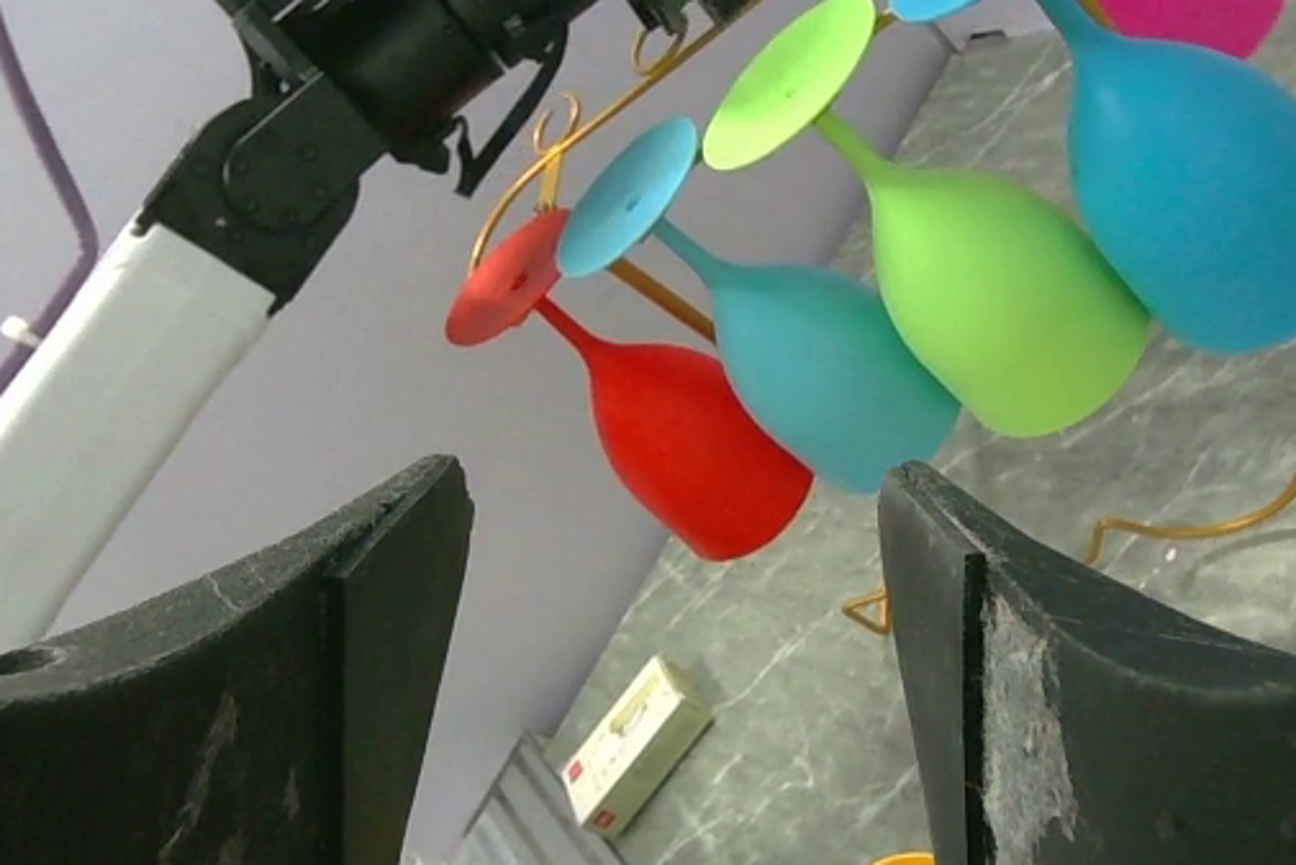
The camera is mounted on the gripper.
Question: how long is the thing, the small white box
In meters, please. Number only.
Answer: 0.118

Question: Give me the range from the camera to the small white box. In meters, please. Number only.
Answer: 0.675

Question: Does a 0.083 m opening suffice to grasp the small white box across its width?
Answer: yes

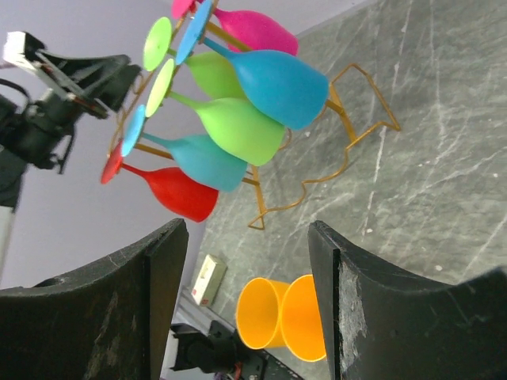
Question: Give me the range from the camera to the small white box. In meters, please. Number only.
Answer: 0.729

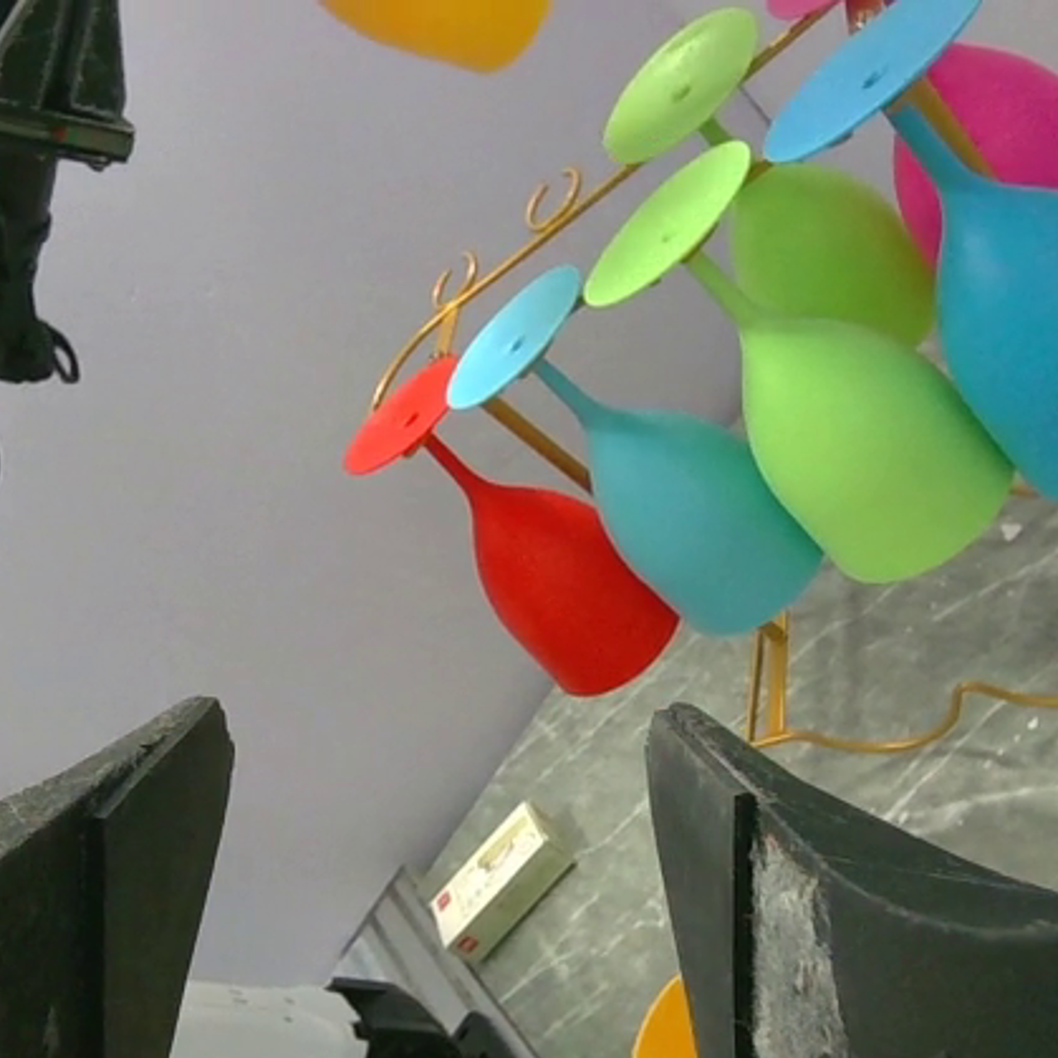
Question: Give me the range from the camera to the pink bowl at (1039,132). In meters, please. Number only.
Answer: 0.372

